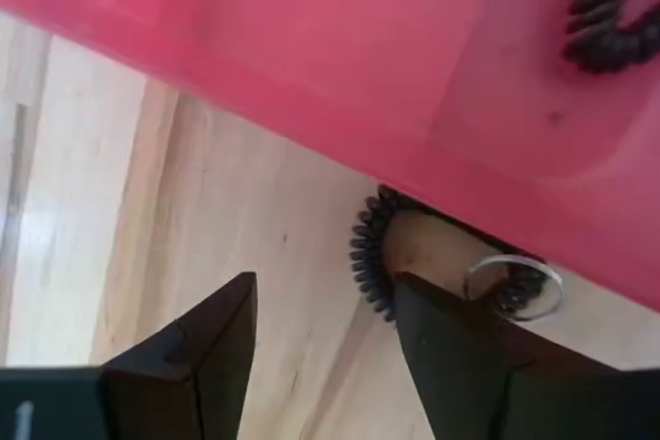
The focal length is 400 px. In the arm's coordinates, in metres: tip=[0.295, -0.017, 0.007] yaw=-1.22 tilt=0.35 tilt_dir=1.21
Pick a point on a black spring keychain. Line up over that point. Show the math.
Black spring keychain: pixel (377, 249)
Spot straight below the gripper: (336, 281)
Error right in the image ≈ 0.013 m
Error up in the image ≈ 0.011 m
Image right, in the arm's axes = (cos(yaw), sin(yaw)) = (cos(-1.22), sin(-1.22)) = (0.344, -0.939)
Image up, in the arm's axes = (-sin(yaw), cos(yaw)) = (0.939, 0.344)
Move = error right × image right + error up × image up = 0.013 × (0.344, -0.939) + 0.011 × (0.939, 0.344) = (0.015, -0.008) m
Goal = tip + move = (0.295, -0.017) + (0.015, -0.008) = (0.310, -0.025) m
Length of the move = √(0.015² + (-0.008)²) = 0.017 m
Lined up already (within 0.02 m)? 0.017 < 0.02, so yes
